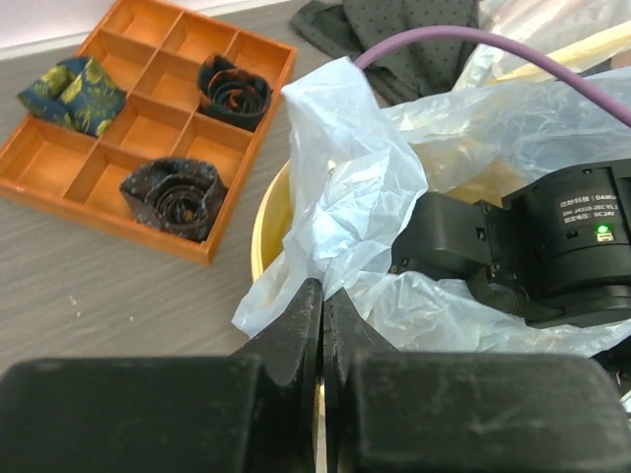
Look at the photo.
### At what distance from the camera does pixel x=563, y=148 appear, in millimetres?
Approximately 290 millimetres.

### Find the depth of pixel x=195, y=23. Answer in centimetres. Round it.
Approximately 64 centimetres.

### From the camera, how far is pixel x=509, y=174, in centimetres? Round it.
Approximately 32 centimetres.

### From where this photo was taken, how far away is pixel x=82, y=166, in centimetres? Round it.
Approximately 50 centimetres.

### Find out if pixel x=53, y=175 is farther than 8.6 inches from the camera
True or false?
True.

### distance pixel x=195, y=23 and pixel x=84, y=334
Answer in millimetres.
Approximately 461 millimetres.

